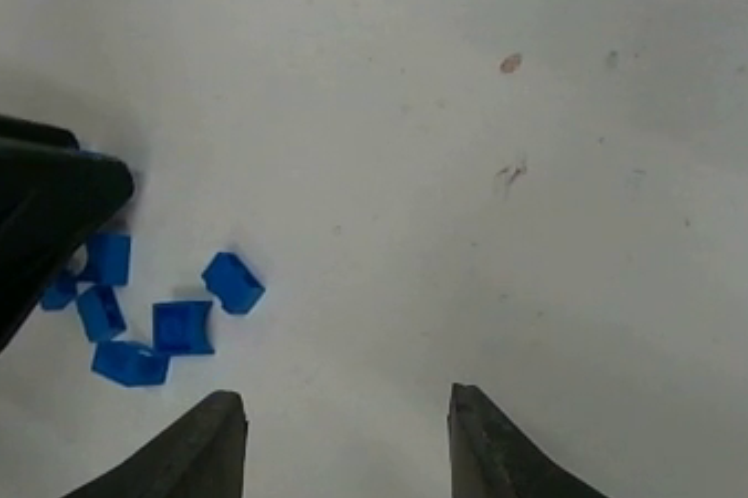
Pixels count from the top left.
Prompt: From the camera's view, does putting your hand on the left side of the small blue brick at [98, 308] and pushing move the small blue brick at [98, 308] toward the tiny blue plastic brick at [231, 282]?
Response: yes

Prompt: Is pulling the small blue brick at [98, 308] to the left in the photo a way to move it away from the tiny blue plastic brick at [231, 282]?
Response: yes

